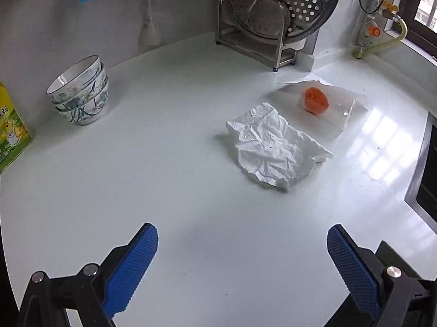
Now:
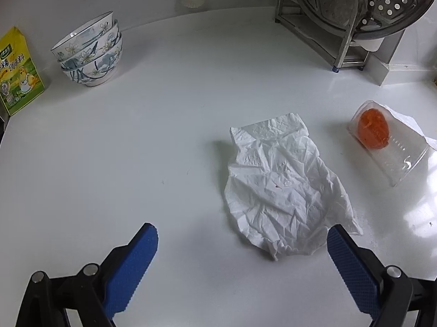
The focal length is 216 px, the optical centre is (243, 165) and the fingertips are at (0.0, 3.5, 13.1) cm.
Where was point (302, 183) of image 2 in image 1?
[284, 142]
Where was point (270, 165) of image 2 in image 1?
[260, 137]
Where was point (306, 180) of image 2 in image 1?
[285, 140]
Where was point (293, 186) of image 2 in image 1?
[279, 145]
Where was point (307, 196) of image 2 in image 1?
[290, 148]
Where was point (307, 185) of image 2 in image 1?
[287, 142]
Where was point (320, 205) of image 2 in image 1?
[300, 151]
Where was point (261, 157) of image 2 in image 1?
[254, 133]
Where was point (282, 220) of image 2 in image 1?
[282, 166]
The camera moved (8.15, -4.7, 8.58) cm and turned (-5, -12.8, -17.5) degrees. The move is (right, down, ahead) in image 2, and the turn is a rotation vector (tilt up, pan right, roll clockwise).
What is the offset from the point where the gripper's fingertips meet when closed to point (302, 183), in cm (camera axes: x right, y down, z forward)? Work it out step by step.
Same point in image 1: (284, 142)
Lens distortion: small
Corrected for the turn = (284, 142) rotated by (5, 12.8, 17.5) degrees = (346, 143)
Parallax in x = 346 − 302 = 44 px
Pixels from centre = 346 − 243 = 103 px
Depth = (focal length × move right − pixels from centre × move ahead) / parallax = (216 × 8.15 − 103 × 8.58) / 44 = (1760.4 − 883.74) / 44 = 876.66 / 44 = 19.9 cm
Right of the camera ≈ 5.7 cm
Down from the camera ≈ 1.6 cm
Offset = (right, down, depth) − fingertips = (5.7, 1.6, 19.9) − (0.0, 3.5, 13.1) = (5.7, -1.9, 6.8) cm
Would closing now pinch that exact spot? no
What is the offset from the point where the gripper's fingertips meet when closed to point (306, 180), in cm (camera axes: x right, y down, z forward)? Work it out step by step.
Same point in image 1: (285, 140)
Lens distortion: small
Corrected for the turn = (285, 140) rotated by (5, 12.8, 17.5) degrees = (348, 141)
Parallax in x = 348 − 306 = 42 px
Pixels from centre = 348 − 243 = 105 px
Depth = (focal length × move right − pixels from centre × move ahead) / parallax = (216 × 8.15 − 105 × 8.58) / 42 = (1760.4 − 900.9) / 42 = 859.5 / 42 = 20.5 cm
Right of the camera ≈ 6.2 cm
Down from the camera ≈ 1.4 cm
Offset = (right, down, depth) − fingertips = (6.2, 1.4, 20.5) − (0.0, 3.5, 13.1) = (6.2, -2.1, 7.4) cm
Would closing now pinch that exact spot? no
